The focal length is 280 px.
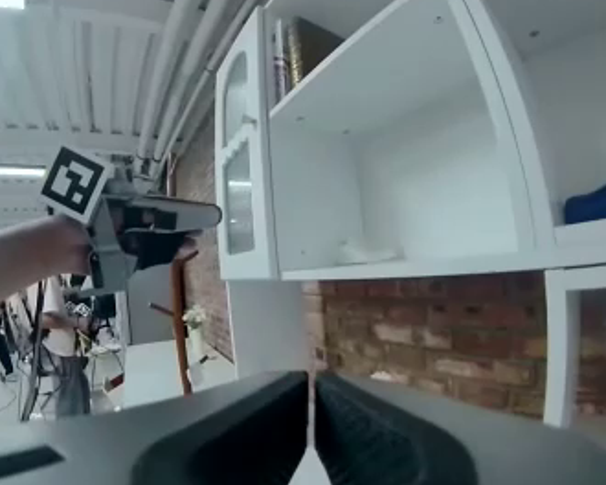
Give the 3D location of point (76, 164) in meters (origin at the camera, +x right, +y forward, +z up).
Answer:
(-0.220, 0.221, 0.074)

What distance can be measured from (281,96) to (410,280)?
0.499 meters

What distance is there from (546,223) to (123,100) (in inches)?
125.12

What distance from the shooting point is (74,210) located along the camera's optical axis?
22.5 cm

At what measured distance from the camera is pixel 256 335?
0.756 meters

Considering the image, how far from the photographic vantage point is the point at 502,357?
44.7 centimetres

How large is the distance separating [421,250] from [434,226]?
5.5 cm

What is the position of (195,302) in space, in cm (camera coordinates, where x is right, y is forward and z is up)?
(-93.4, 231.0, -52.2)

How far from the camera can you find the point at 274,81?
547mm

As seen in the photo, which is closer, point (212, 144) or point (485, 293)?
point (485, 293)

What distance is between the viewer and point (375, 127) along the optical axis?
59.3cm

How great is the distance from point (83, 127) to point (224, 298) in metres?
2.789

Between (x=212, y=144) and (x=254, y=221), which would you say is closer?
(x=254, y=221)

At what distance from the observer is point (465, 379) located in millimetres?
507

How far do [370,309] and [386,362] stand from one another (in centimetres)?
14.9

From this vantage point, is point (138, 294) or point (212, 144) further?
point (138, 294)

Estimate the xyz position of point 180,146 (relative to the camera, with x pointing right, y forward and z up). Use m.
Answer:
(-1.288, 2.696, 1.010)

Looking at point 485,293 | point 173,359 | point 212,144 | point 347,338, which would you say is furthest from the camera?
point 212,144

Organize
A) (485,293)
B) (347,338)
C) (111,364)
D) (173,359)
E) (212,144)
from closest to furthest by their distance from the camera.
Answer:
1. (485,293)
2. (347,338)
3. (173,359)
4. (212,144)
5. (111,364)

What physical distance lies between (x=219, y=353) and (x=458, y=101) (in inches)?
74.21

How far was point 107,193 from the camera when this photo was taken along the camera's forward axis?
0.247 m

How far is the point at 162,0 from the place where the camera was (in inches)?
50.73

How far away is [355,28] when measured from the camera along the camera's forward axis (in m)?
0.611
